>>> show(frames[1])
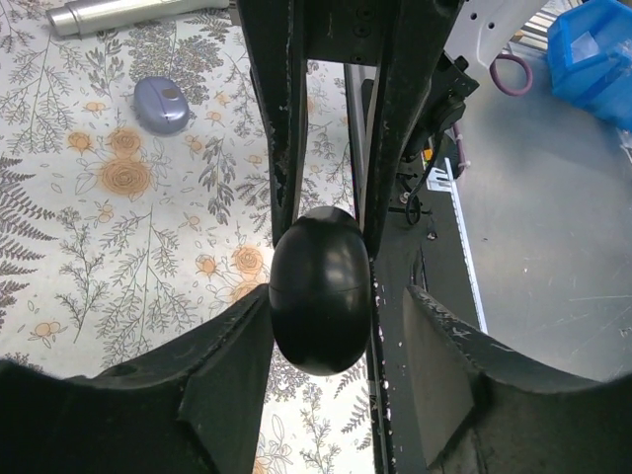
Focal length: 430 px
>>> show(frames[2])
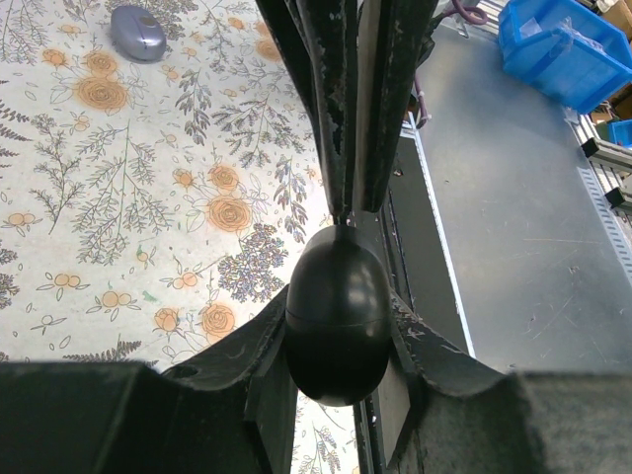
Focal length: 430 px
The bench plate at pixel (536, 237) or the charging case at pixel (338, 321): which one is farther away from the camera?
The bench plate
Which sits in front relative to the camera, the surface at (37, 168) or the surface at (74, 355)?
The surface at (74, 355)
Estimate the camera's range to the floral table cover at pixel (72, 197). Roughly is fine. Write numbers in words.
Three hundred sixty-three millimetres
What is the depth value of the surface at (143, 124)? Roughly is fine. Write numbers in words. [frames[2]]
Four hundred twenty-five millimetres
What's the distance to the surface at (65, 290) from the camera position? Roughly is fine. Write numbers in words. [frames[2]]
Three hundred twenty-seven millimetres
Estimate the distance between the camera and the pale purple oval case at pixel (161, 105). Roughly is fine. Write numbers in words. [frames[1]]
Four hundred thirty-five millimetres
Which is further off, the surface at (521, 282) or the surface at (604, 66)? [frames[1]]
The surface at (604, 66)
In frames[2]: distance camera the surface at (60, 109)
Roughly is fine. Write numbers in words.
Four hundred millimetres
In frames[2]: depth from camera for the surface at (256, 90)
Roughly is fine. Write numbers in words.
Five hundred six millimetres
